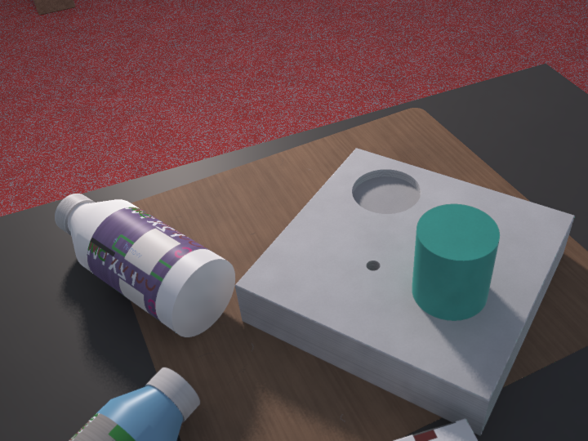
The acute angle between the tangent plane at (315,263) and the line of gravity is 90°.
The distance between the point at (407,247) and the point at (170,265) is 15 cm.
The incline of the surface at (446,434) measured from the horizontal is 0°.
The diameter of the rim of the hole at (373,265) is 1 cm.
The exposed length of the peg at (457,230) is 5 cm.
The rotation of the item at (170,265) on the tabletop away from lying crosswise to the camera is 40°.
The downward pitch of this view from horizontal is 43°.
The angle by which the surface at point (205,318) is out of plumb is 0°.
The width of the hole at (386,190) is 5 cm.
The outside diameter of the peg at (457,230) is 4 cm.
